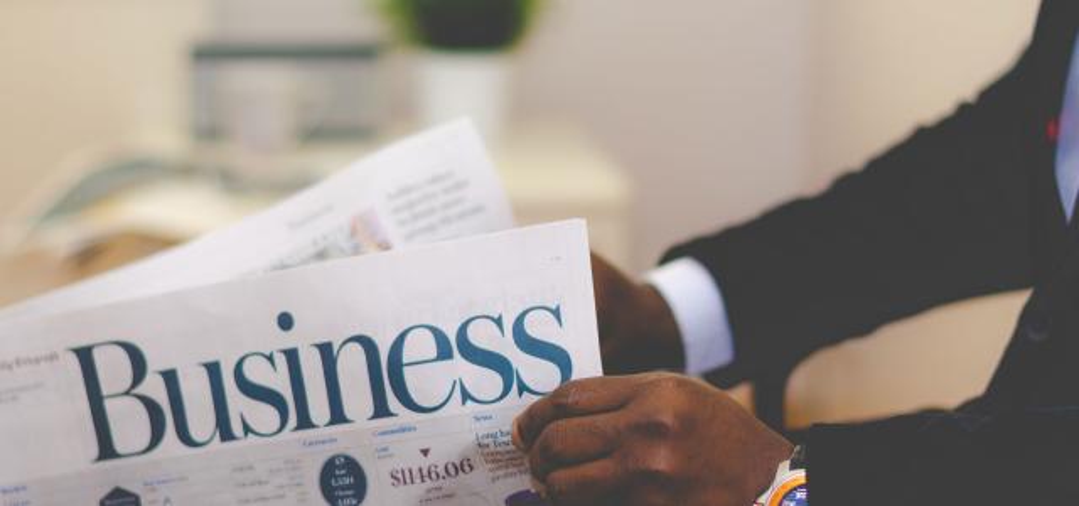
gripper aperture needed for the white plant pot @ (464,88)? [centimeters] 12.0 centimeters
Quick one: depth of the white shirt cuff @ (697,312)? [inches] 60.4 inches
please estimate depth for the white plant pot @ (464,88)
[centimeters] 246.0 centimeters
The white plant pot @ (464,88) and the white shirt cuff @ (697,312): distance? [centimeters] 98.7 centimeters
